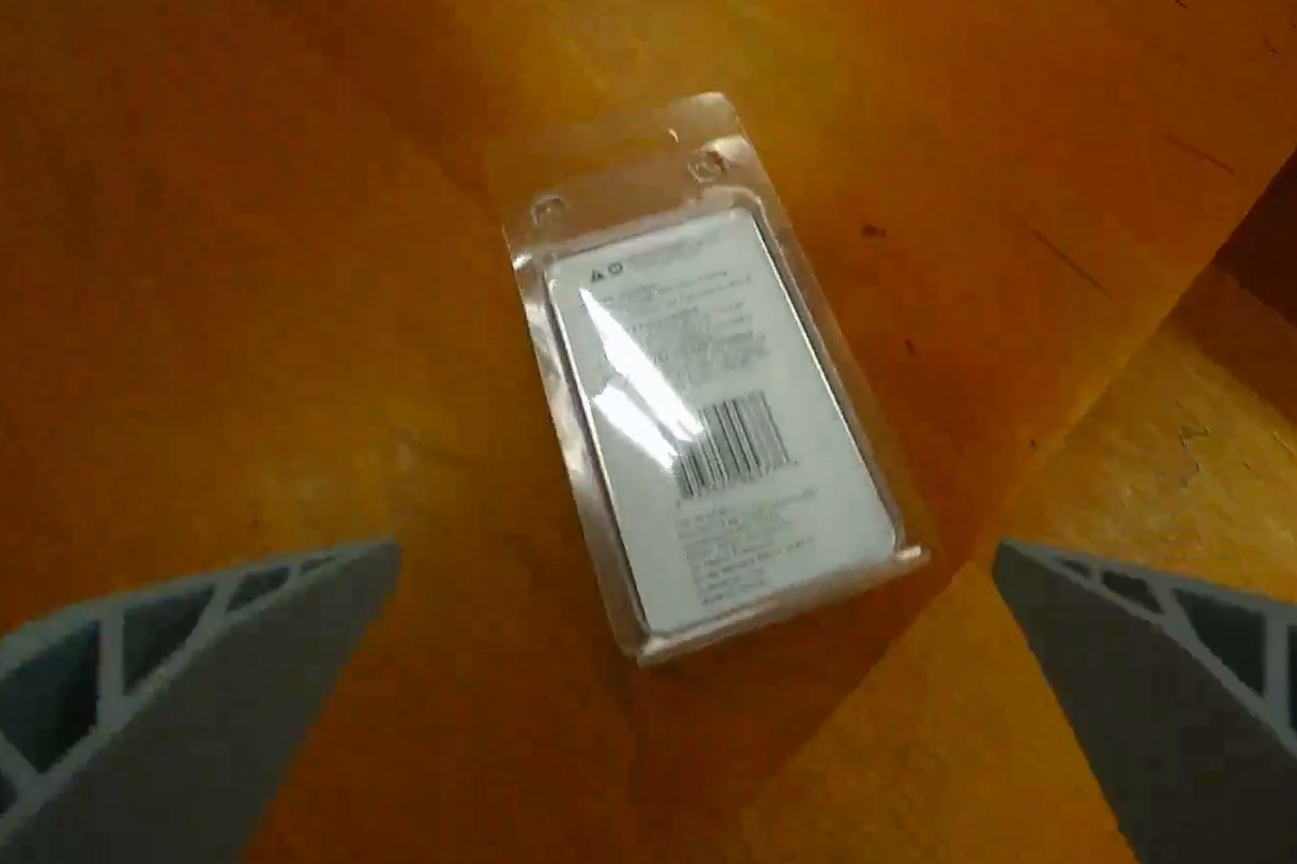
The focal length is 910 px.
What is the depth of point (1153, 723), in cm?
8.0
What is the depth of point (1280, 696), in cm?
6.9
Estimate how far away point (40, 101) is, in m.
0.265
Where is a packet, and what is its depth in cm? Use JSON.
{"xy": [711, 399], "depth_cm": 21.4}
